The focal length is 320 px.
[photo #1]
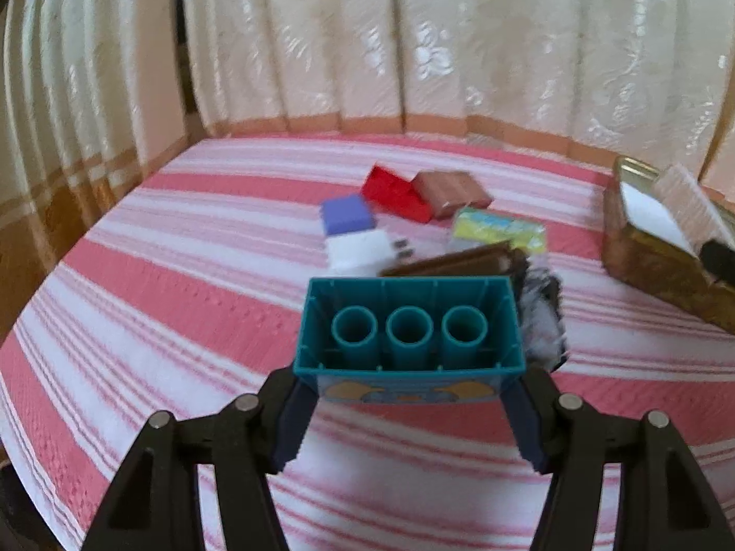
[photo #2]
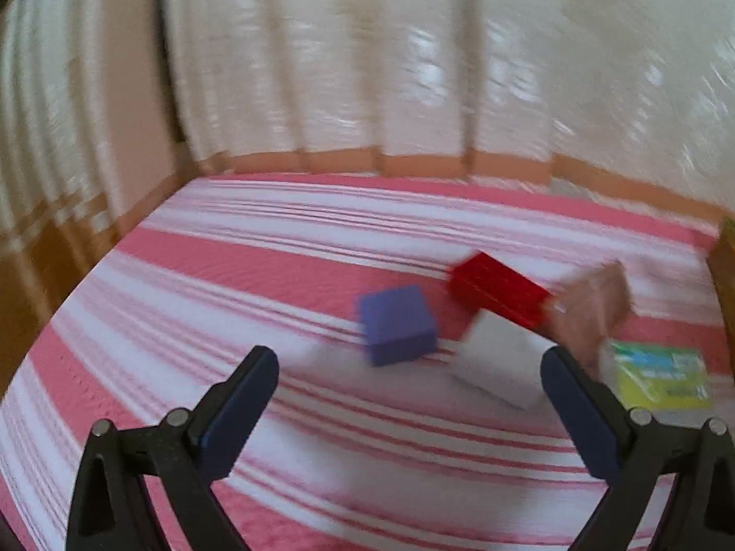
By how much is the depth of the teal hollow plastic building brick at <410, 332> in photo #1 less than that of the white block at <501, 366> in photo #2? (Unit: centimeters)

4.4 centimeters

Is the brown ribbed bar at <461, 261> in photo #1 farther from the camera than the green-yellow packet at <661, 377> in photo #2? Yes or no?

yes

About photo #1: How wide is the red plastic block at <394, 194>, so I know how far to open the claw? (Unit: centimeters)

3.3 centimeters

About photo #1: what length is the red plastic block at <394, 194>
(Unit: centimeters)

6.2 centimeters

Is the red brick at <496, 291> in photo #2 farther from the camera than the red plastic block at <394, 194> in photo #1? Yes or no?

no

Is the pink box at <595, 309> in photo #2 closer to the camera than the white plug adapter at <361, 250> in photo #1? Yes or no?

yes

